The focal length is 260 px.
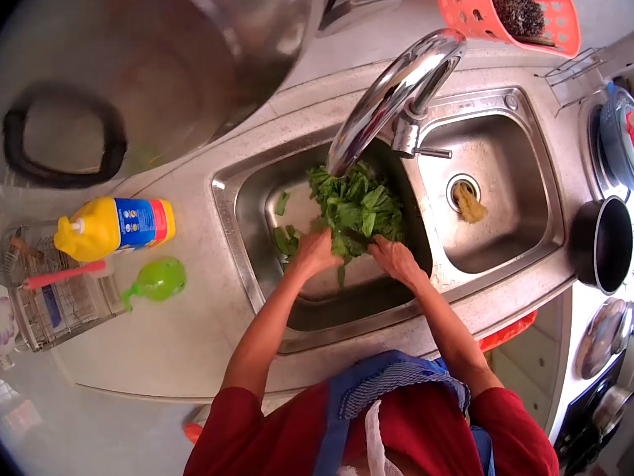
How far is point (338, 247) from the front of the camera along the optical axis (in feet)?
1.648

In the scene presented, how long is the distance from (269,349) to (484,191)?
0.664 m

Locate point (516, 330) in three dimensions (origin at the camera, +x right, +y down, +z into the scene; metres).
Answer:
(0.571, 0.275, 0.537)

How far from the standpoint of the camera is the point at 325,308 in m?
0.576

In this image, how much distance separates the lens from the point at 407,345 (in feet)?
1.485

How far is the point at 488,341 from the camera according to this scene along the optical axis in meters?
0.562

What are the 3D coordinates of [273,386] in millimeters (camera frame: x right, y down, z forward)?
(-103, 334, 504)

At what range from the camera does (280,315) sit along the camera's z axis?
40.5 centimetres

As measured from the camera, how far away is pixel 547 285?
401mm

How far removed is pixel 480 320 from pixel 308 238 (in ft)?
1.309

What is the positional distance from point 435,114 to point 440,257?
297 mm

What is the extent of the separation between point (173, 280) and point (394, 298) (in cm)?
48.7

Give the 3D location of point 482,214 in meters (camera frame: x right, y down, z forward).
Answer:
(0.440, -0.063, 0.578)

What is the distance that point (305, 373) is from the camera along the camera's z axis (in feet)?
1.598

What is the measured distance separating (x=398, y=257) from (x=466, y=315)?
202 mm

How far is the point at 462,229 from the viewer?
2.013ft

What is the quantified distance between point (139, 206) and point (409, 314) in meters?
0.558

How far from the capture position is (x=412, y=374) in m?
0.244
